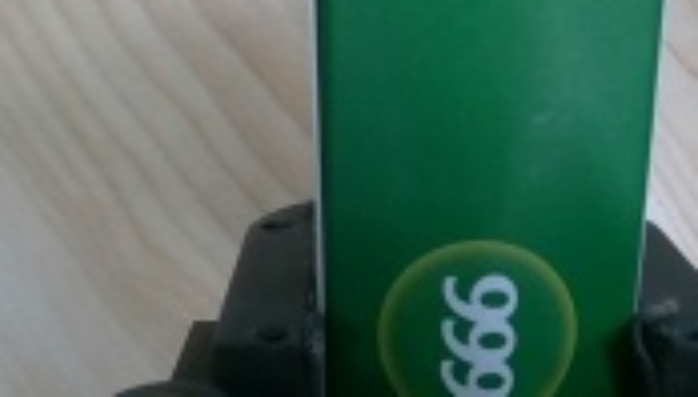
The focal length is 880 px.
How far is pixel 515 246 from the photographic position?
0.08m

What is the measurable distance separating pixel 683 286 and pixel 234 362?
1.78 inches

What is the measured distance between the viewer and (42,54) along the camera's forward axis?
0.748ft

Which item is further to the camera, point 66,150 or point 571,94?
point 66,150

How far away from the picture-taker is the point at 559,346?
0.08 m

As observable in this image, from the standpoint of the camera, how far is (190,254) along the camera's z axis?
242mm

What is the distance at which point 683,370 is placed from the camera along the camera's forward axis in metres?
0.07

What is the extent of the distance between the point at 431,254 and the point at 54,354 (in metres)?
0.19

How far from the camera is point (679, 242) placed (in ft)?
0.85

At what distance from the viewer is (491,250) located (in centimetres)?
7.7

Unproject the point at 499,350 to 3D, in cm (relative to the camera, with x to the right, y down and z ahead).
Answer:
(1.4, 1.4, 7.9)

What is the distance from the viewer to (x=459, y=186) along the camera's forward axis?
0.08 metres

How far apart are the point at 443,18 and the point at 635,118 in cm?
1.9

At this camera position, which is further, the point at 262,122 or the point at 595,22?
the point at 262,122

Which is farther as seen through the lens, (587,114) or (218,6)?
(218,6)

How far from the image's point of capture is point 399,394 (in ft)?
0.26

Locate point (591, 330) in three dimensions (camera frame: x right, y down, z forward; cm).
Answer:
(2.2, 1.2, 7.9)

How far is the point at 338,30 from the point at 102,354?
7.52 inches

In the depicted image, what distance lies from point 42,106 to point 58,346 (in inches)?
2.59

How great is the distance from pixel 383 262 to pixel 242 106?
0.17m

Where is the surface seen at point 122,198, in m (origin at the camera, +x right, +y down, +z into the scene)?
(-0.061, 0.000, 0.237)
